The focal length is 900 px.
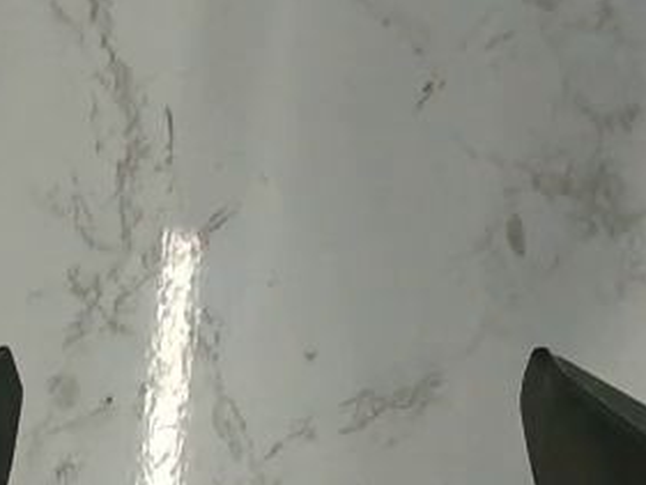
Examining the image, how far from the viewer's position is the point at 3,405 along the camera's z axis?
5.48 inches

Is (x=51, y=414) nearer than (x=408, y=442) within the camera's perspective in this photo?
No

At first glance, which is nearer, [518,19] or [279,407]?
[518,19]

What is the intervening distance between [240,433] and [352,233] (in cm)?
8.3

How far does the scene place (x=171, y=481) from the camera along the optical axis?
0.327m

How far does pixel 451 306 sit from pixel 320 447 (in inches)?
2.66

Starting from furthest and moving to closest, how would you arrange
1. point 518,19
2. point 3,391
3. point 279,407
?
point 279,407, point 518,19, point 3,391

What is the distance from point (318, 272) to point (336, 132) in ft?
0.160

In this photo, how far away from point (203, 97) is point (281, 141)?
0.108 feet

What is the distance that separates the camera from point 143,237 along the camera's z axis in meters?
0.326

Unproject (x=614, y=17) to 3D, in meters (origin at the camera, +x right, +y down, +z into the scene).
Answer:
(0.092, -0.071, 0.290)

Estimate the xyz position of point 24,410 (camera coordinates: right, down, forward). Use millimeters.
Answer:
(-115, 64, 338)

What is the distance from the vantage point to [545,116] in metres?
0.296

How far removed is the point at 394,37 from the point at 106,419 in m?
0.173

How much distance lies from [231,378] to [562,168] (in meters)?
0.134

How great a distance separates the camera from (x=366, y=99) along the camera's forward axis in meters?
0.307

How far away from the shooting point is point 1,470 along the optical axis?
0.138m

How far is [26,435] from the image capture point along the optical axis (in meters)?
0.339

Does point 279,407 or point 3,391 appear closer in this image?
point 3,391

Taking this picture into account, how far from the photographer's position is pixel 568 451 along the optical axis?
12.9 centimetres

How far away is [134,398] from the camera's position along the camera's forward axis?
0.329 m

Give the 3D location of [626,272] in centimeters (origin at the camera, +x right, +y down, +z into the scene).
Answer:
(9.7, 1.0, 29.2)

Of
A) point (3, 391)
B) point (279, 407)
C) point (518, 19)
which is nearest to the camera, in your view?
point (3, 391)
